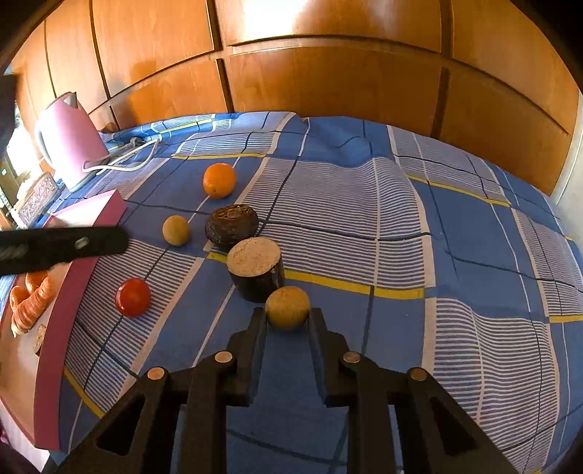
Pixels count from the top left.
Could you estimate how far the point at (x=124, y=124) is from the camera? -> Maybe 41.9 cm.
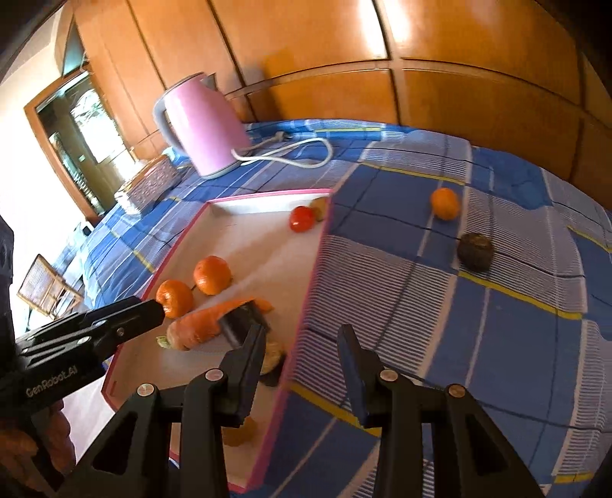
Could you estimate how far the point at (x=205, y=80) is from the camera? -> Maybe 33.3 cm.
